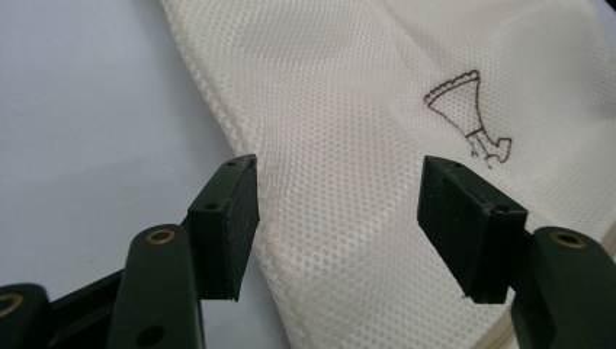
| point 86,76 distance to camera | 16.5 cm. |
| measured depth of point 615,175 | 25.9 cm. |
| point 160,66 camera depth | 18.0 cm. |
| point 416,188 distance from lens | 18.6 cm. |
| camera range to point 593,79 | 28.6 cm. |
